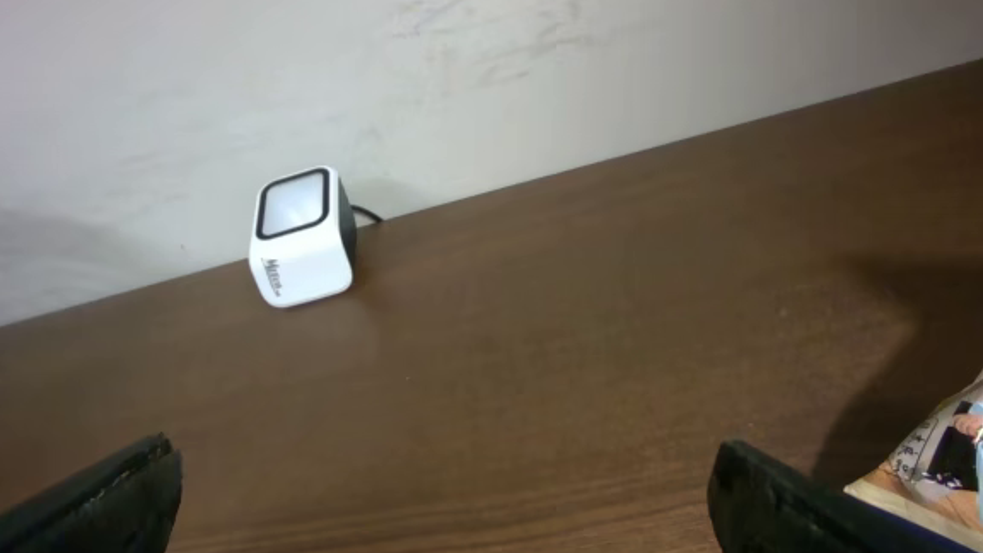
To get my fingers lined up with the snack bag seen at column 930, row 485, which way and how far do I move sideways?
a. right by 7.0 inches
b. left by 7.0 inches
a
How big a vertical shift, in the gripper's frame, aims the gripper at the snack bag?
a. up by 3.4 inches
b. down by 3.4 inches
b
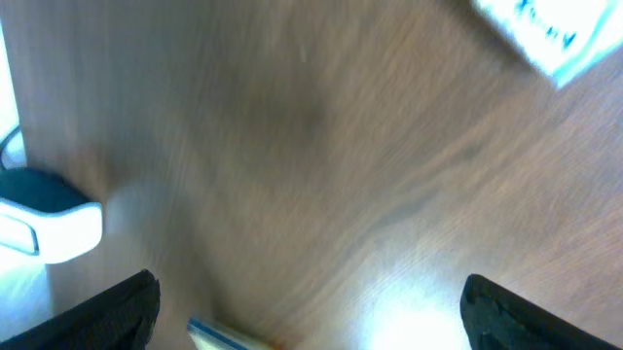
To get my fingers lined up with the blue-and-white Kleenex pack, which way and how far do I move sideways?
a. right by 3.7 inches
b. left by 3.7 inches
a
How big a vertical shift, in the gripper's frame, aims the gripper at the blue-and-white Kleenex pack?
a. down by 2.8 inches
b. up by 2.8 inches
b
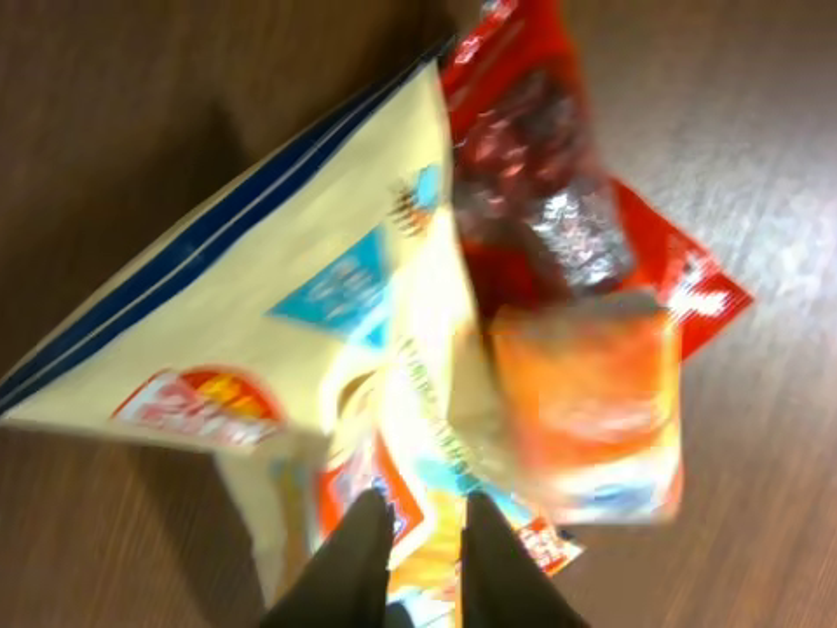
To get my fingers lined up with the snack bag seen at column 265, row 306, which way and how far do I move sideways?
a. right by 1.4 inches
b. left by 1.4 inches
b
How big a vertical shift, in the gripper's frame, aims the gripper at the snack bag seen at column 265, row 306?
up by 0.7 inches
